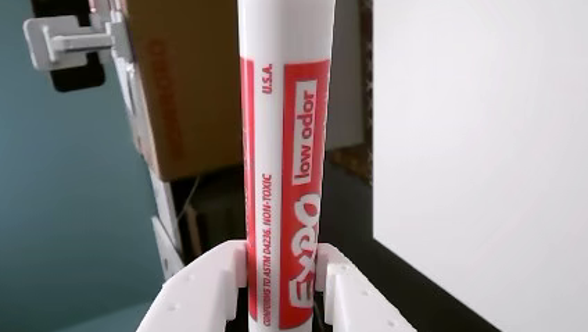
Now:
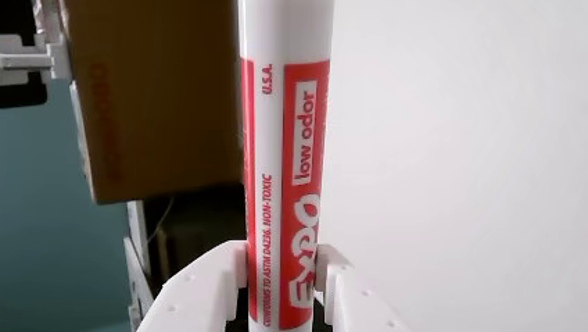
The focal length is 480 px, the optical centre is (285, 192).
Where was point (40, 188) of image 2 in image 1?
[68, 174]
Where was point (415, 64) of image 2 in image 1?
[536, 5]
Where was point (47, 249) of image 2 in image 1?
[80, 233]
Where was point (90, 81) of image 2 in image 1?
[150, 58]
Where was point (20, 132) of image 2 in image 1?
[43, 120]
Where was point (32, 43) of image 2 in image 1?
[88, 23]
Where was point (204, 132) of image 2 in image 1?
hidden
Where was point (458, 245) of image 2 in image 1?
out of view
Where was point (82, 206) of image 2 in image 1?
[110, 189]
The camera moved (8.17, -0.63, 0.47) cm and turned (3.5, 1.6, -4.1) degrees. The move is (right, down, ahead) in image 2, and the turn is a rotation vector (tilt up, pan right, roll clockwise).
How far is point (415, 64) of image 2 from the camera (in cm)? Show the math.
Match in image 1: (536, 5)
Lens distortion: small
Without the rotation = (536, 5) rotated by (-3.5, -1.6, 4.1) degrees = (526, 58)
Parallax in x = 526 - 415 = 111 px
Pixels from centre = 526 - 285 = 241 px
Depth = (focal length · move right - pixels from centre · move ahead) / parallax = (480 · 8.17 - 241 · 0.47) / 111 = (3921.6 - 113.27) / 111 = 3808.33 / 111 = 34.3 cm
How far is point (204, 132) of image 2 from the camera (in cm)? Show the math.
Match in image 1: hidden, so can't triangulate
Depth ≈ 82.4 cm
